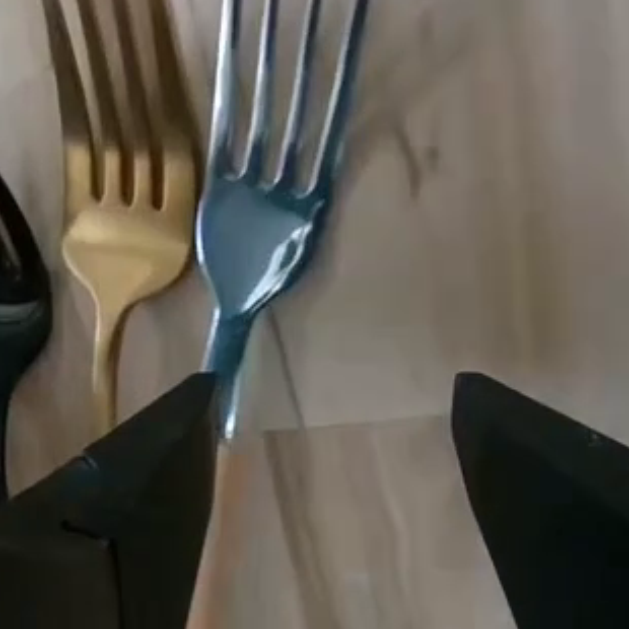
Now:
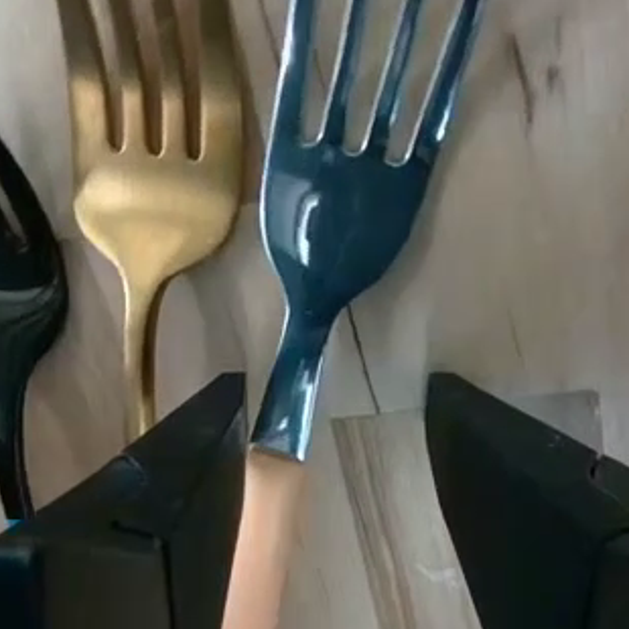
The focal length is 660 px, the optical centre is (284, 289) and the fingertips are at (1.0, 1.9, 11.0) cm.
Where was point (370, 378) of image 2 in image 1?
[296, 394]
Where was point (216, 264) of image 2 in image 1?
[174, 299]
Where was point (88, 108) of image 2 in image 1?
[78, 167]
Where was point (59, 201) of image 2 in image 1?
[51, 241]
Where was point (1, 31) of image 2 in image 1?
[15, 112]
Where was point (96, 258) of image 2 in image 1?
[76, 286]
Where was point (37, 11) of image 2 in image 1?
[43, 96]
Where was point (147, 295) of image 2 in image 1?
[114, 317]
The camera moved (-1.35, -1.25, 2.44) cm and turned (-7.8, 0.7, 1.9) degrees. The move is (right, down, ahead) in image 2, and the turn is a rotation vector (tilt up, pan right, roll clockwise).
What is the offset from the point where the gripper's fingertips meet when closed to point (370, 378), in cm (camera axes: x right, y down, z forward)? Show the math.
Match in image 1: (296, 394)
Lens distortion: small
With the camera's turn undone = (296, 394) rotated by (7.8, -0.7, -1.9) degrees = (290, 303)
Disparity in x = 290 - 370 = -80 px
Pixels from centre = 290 - 284 = 6 px
Depth = (focal length * move right - pixels from centre * move ahead) / disparity = (660 * (-1.35) - 6 * 2.44) / (-80) = (-891 - 14.64) / (-80) = -905.64 / (-80) = 11.3 cm
Right of the camera = (x - centre x) * depth / focal length = (370 - 284) * 11.3 / 660 = 1.5 cm
Down from the camera = (y - centre y) * depth / focal length = (378 - 289) * 11.3 / 660 = 1.5 cm
Offset = (right, down, depth) - fingertips = (1.5, 1.5, 11.3) - (1.0, 1.9, 11.0) = (0.5, -0.4, 0.3) cm
Between the fingers? yes
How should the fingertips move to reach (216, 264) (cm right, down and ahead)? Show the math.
Match in image 1: (174, 299)
Lens distortion: small
With the camera's turn undone = (174, 299) rotated by (7.8, -0.7, -1.9) degrees = (164, 213)
Disparity in x = 164 - 216 = -52 px
Pixels from centre = 164 - 284 = -120 px
Depth = (focal length * move right - pixels from centre * move ahead) / disparity = (660 * (-1.35) - (-120) * 2.44) / (-52) = (-891 - (-292.8)) / (-52) = -598.2 / (-52) = 11.5 cm
Right of the camera = (x - centre x) * depth / focal length = (216 - 284) * 11.5 / 660 = -1.2 cm
Down from the camera = (y - centre y) * depth / focal length = (264 - 289) * 11.5 / 660 = -0.4 cm
Offset = (right, down, depth) - fingertips = (-1.2, -0.4, 11.5) - (1.0, 1.9, 11.0) = (-2.2, -2.3, 0.5) cm
Between the fingers? no
